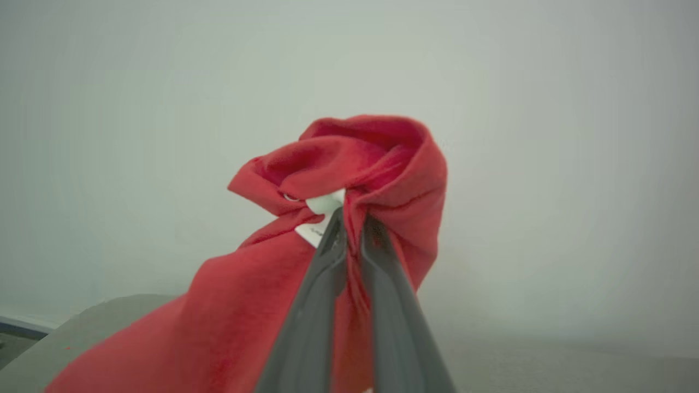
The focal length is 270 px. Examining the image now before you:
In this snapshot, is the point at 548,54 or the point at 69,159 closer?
the point at 548,54

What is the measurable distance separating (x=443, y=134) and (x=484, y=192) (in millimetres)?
121

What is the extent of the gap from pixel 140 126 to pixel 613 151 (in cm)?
78.2

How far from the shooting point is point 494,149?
16.51 inches

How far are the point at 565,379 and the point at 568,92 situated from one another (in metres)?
0.419

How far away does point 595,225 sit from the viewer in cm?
44.8

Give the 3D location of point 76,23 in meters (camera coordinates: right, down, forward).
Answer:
(-0.443, -0.297, 0.384)

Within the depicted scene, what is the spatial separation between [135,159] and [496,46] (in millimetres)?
608

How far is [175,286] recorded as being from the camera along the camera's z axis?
20.14 inches

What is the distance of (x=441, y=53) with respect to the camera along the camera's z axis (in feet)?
1.268

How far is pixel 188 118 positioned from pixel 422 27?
392 millimetres

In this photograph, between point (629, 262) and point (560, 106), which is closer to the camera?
point (560, 106)

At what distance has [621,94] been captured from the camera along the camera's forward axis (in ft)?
1.270

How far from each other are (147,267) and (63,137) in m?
0.270

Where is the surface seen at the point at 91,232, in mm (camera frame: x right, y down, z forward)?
(-500, 49, 479)

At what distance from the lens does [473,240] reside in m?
0.465

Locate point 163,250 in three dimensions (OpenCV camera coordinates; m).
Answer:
(-0.357, 0.083, 0.486)

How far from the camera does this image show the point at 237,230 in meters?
0.470

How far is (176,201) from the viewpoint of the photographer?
45.7cm

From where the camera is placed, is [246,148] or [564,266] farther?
[564,266]

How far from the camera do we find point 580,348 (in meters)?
0.529
